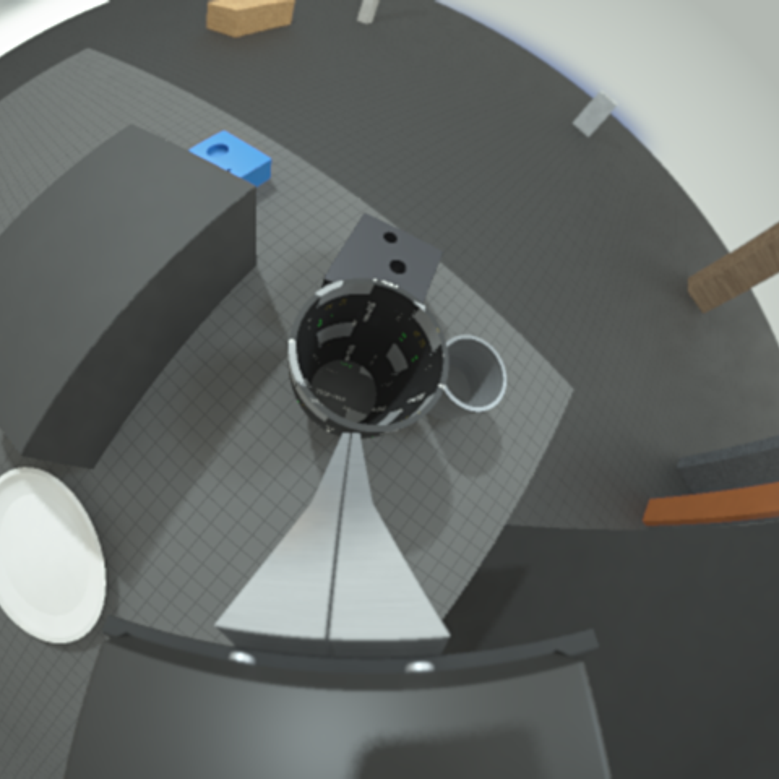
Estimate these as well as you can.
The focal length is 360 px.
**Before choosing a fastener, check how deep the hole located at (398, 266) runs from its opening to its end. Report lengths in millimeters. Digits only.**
11

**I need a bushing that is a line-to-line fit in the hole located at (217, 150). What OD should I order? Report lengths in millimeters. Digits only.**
24

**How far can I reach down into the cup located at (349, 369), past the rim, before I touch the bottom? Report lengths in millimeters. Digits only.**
90

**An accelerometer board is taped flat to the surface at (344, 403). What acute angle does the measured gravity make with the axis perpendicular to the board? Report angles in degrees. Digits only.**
0

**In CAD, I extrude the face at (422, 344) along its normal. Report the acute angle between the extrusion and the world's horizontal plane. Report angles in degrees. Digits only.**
3

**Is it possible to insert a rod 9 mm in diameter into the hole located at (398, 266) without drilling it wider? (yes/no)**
Yes.

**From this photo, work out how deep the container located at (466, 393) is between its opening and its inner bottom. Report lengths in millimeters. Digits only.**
47

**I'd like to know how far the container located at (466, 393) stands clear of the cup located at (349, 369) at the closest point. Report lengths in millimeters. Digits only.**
14

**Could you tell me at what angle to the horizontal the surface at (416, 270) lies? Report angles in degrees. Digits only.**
0

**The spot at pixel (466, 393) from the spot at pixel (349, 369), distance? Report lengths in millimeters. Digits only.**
103

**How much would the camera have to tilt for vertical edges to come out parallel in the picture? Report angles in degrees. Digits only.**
67

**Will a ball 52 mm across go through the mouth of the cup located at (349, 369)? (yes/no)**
Yes.

